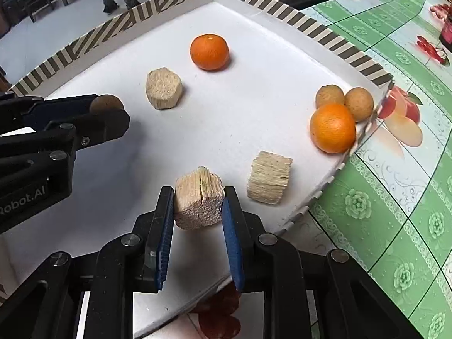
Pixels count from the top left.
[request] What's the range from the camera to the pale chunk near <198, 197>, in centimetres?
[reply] 10.8 cm
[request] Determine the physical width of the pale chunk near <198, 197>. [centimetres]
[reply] 2.4 cm
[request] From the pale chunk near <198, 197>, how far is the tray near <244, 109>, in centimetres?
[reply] 8.9 cm
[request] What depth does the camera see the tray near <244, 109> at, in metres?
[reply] 0.175 m
